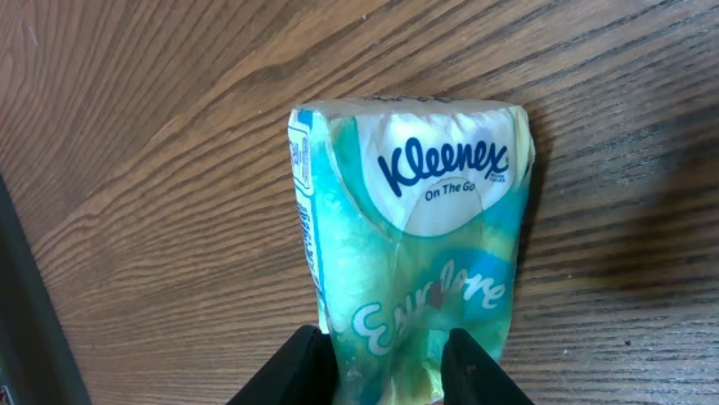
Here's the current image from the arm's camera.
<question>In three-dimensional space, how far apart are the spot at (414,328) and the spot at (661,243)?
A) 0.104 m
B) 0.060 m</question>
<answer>B) 0.060 m</answer>
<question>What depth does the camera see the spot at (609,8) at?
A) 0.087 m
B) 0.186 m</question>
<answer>A) 0.087 m</answer>
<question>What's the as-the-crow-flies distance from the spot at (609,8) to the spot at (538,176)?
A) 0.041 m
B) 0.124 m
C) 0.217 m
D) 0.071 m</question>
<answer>A) 0.041 m</answer>
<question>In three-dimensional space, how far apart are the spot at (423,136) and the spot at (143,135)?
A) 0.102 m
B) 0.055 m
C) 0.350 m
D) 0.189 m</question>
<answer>D) 0.189 m</answer>
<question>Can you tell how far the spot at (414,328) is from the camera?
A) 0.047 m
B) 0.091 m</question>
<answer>B) 0.091 m</answer>
